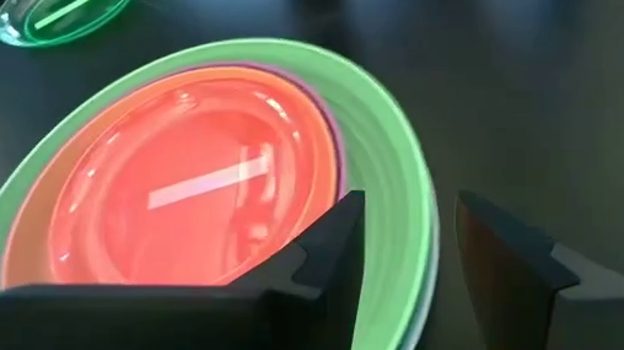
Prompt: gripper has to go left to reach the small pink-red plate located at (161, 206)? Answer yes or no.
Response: yes

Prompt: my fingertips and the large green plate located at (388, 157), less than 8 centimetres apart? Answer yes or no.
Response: no

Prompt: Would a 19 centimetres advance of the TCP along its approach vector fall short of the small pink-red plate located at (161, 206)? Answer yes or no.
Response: no

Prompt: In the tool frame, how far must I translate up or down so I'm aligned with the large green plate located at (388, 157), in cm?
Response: Move the gripper 3.2 centimetres down.

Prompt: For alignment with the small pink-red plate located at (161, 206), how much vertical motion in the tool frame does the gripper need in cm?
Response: Just 6.7 centimetres down.

